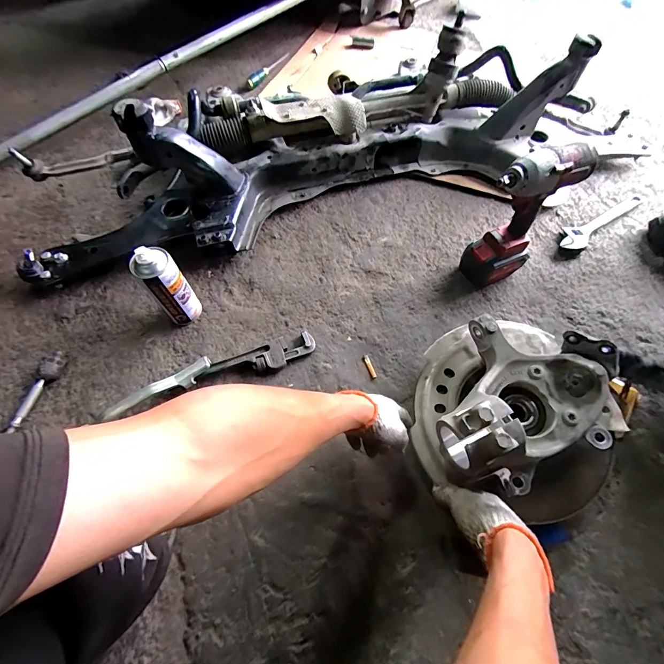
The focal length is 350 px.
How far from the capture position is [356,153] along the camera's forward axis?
84.7 centimetres

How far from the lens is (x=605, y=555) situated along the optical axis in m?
0.522

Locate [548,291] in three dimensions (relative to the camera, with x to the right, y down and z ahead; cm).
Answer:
(45.2, -8.5, 72.9)

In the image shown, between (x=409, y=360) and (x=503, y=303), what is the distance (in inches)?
9.44

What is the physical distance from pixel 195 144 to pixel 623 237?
943 mm

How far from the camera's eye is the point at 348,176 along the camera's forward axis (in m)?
0.877

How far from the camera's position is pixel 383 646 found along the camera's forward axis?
477 millimetres

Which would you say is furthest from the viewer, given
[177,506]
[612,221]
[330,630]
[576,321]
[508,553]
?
[612,221]

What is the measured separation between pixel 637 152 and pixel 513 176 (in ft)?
2.104

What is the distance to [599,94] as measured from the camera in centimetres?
100.0

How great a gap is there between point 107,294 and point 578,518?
37.08 inches

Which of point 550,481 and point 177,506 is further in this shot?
point 550,481

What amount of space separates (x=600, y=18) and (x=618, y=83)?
399 millimetres

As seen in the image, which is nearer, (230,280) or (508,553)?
(508,553)

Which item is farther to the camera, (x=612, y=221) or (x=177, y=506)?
(x=612, y=221)

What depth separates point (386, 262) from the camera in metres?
0.764

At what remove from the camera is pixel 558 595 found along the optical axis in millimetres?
495

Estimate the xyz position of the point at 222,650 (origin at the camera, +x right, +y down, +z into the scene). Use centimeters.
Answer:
(-14.9, 43.1, 47.3)

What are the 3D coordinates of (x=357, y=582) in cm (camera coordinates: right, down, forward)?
(3.7, 36.8, 51.4)

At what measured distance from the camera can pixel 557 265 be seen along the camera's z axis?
75.6cm

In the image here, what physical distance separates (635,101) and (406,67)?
0.680 metres

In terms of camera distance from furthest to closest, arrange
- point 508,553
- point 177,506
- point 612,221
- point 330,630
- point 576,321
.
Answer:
point 612,221 → point 576,321 → point 330,630 → point 508,553 → point 177,506

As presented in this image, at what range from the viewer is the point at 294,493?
1.792 ft
